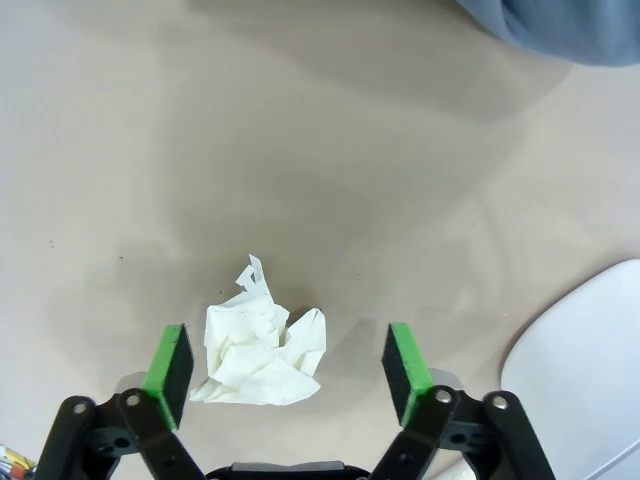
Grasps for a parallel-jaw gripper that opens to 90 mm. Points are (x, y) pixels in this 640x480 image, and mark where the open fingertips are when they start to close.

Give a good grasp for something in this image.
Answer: [[176, 277], [317, 377]]

